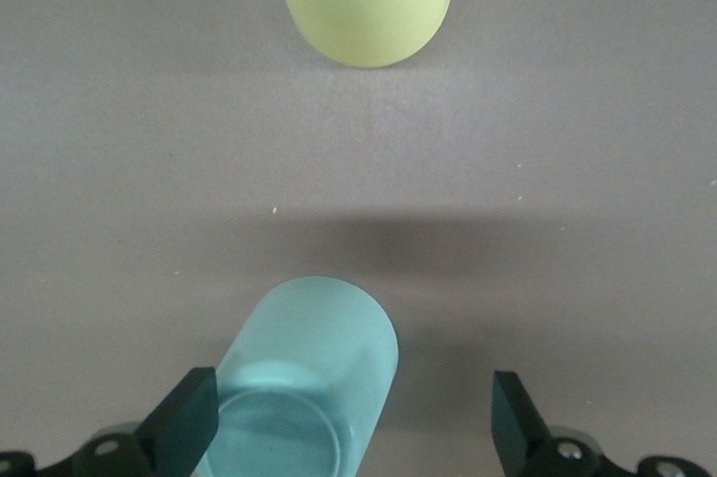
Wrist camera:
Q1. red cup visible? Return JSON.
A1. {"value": false}

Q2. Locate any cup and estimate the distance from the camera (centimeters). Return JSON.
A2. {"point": [310, 386], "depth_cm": 14.5}

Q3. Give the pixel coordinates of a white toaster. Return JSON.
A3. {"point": null}

